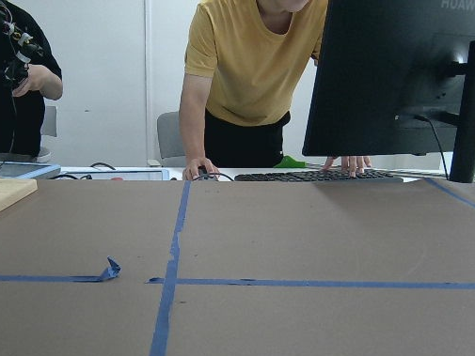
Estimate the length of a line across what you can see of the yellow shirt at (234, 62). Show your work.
Real size ≈ 41.4 cm
Opposite edges: (185, 62), (307, 62)
Size in the image = 307 - 185 = 122 px
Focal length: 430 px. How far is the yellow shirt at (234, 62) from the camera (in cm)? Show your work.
Distance from the camera = focal length · real size / size in the image = 430 · 41.4 / 122 = 145.9 cm
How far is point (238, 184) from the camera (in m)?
0.718
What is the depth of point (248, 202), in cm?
61.0
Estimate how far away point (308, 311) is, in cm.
31.9
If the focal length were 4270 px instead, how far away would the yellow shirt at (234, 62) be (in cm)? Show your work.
Distance from the camera = focal length · real size / size in the image = 4270 · 41.4 / 122 = 1449.0 cm
